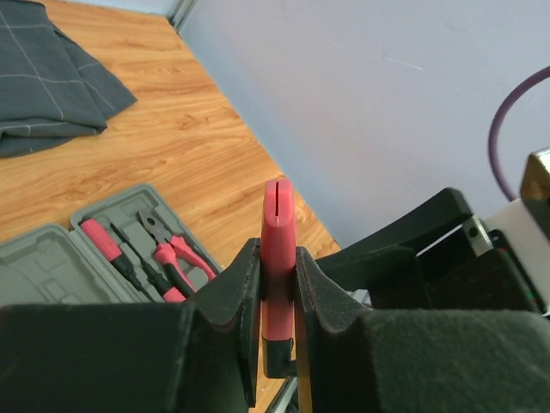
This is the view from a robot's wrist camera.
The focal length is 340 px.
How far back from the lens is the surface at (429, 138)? 0.634 m
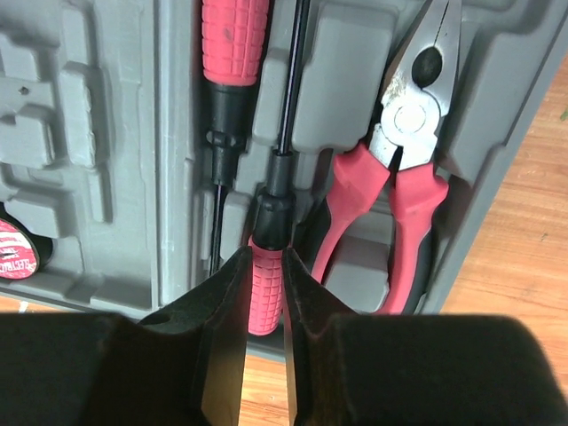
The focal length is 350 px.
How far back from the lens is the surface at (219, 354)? 0.075 m
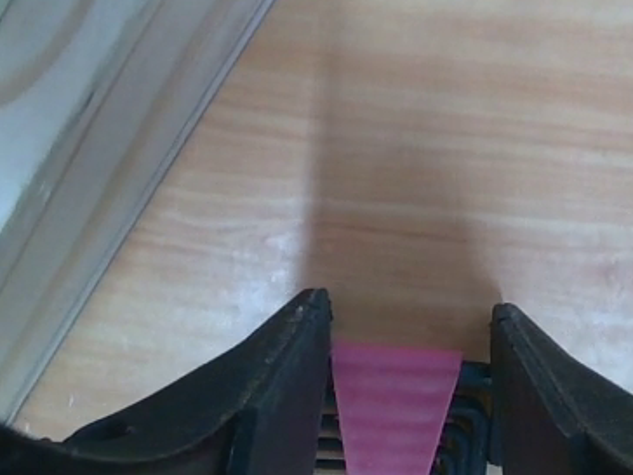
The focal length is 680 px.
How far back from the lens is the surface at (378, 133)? 0.149 m
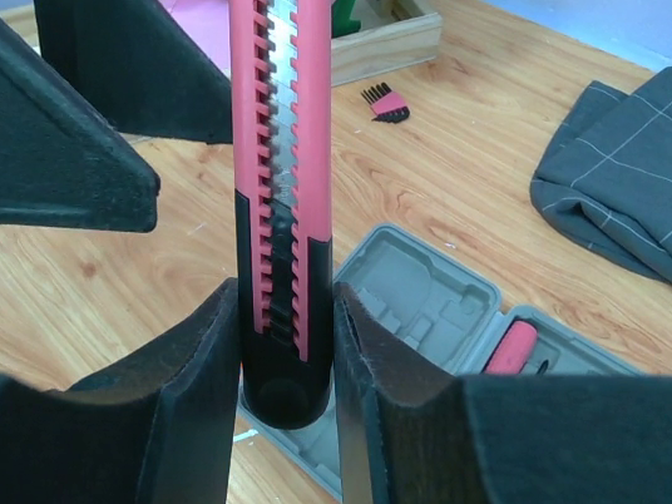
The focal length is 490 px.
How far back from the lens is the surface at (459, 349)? 0.391 m
